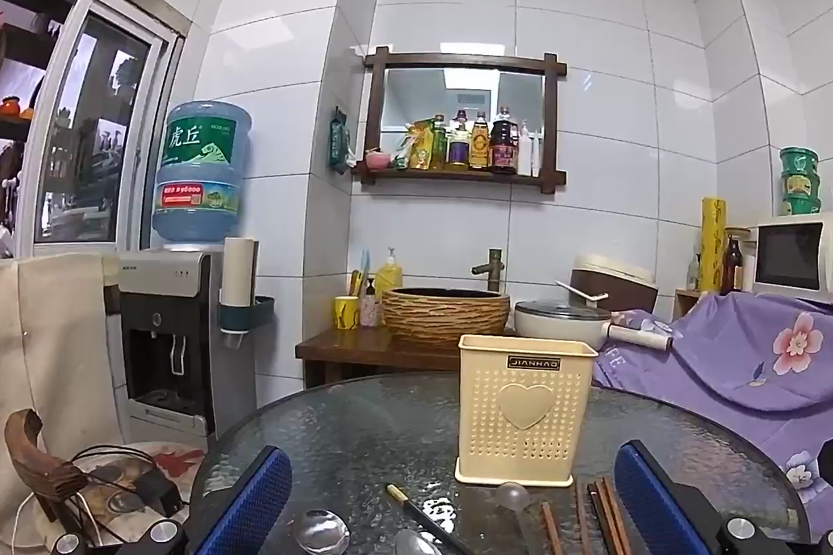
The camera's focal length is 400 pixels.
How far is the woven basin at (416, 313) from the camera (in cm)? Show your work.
Real size ≈ 34.7 cm
Edges: (383, 313), (507, 318)
Apparent size = √((507 − 383)² + (318 − 313)²) = 124 px
Depth = focal length × real size ÷ apparent size = 400 × 34.7 ÷ 124 = 111.9 cm
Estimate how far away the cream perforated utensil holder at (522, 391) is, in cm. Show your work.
Real size ≈ 13.0 cm
Edges: (460, 409), (583, 413)
Apparent size = √((583 − 460)² + (413 − 409)²) = 123 px
Depth = focal length × real size ÷ apparent size = 400 × 13.0 ÷ 123 = 42.3 cm
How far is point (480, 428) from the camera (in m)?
0.413
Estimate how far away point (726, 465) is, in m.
0.445
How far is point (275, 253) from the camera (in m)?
1.070
